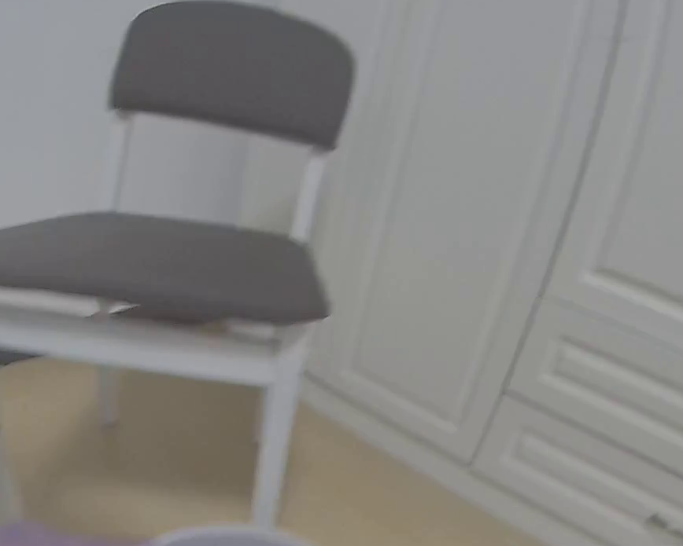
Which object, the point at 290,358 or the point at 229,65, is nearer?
the point at 290,358

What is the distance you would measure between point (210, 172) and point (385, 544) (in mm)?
1086

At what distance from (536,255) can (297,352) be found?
47.4 centimetres

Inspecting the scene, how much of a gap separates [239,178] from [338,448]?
862 millimetres

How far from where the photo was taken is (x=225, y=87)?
0.625 metres

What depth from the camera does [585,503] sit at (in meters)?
0.581

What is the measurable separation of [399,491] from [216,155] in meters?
1.038

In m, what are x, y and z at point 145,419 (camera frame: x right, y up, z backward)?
(-0.430, -0.300, -0.795)

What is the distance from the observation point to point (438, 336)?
0.768m

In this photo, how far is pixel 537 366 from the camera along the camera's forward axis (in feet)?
2.126

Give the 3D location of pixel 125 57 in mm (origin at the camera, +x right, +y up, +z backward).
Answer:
(-342, 358, -596)

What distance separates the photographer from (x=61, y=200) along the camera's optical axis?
0.920m

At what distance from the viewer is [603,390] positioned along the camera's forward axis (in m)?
0.574

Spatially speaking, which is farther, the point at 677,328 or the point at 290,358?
the point at 677,328

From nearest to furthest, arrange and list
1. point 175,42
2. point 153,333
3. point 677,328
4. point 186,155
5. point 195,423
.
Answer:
point 153,333 < point 677,328 < point 175,42 < point 195,423 < point 186,155

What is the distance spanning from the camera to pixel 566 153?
0.615m

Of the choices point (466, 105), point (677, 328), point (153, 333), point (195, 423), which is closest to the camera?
point (153, 333)

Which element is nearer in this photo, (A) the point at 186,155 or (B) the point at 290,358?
(B) the point at 290,358

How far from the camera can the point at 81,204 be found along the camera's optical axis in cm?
95.9

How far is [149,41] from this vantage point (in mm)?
599

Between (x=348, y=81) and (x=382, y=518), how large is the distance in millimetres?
759

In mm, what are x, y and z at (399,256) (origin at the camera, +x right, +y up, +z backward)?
(115, 34, -817)

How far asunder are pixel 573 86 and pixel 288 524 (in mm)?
868
